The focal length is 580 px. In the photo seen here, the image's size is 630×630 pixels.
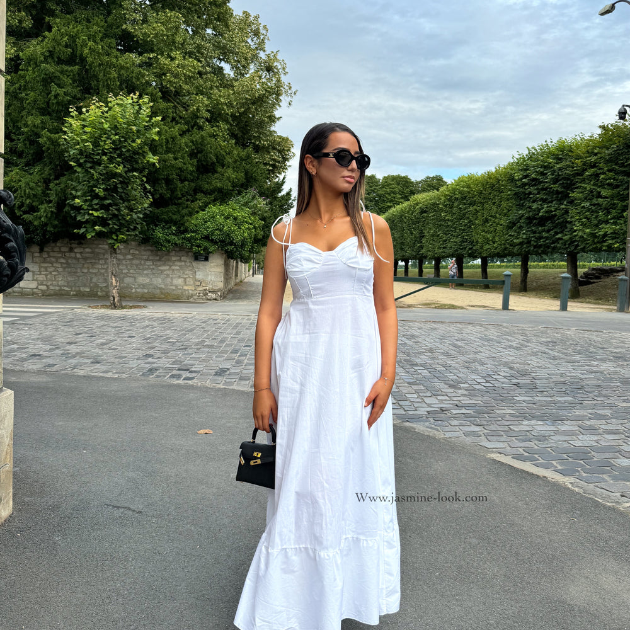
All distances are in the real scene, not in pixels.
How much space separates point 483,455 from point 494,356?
5.30 metres

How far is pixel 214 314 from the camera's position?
1605cm

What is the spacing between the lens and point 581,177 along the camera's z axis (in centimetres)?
2764

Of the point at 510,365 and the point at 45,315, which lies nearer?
the point at 510,365

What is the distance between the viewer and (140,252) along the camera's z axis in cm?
2144

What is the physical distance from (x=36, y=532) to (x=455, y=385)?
5405 millimetres

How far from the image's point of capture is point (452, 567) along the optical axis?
2918 mm

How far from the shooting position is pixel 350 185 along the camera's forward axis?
2.23 meters

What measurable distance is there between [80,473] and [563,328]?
12.3 metres

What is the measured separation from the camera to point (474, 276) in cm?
5556

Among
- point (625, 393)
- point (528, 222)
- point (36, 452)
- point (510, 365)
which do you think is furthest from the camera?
point (528, 222)

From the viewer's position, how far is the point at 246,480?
7.48 ft

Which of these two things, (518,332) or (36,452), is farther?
(518,332)

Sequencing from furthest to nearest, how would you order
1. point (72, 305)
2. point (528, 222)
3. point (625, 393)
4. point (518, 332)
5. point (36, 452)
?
point (528, 222) → point (72, 305) → point (518, 332) → point (625, 393) → point (36, 452)

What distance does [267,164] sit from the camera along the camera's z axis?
3005cm

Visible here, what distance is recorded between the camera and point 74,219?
19844 millimetres

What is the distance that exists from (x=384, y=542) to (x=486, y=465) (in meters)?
2.46

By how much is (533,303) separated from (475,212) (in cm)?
1423

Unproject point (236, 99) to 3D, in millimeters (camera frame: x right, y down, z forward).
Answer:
(-3357, -9234, 24953)

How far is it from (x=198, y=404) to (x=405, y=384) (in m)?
2.76

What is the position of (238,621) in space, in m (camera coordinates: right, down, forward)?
(-0.28, 1.13, 2.14)

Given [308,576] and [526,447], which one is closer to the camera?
[308,576]

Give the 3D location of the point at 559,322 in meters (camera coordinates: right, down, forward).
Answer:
(6.32, 0.19, 15.10)
